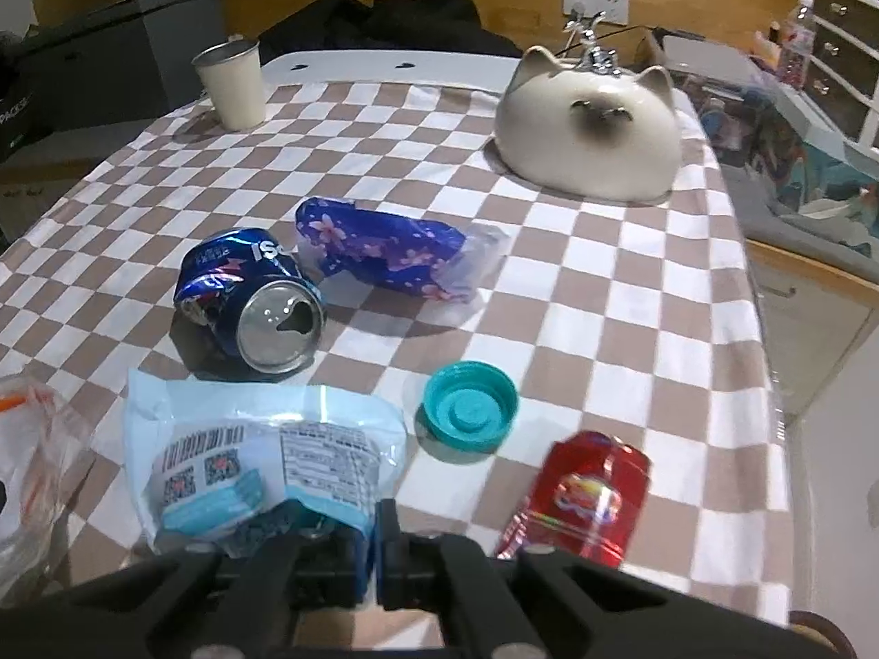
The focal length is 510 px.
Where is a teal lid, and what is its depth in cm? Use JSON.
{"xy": [469, 410], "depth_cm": 26.4}
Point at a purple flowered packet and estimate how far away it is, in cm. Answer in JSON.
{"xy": [389, 248], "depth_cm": 28.8}
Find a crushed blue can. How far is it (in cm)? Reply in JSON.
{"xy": [251, 307], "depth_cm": 26.7}
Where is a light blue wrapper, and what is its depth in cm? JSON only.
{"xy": [265, 451], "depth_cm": 12.4}
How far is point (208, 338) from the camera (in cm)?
31.2
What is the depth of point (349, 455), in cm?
13.1
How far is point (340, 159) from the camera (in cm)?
45.9
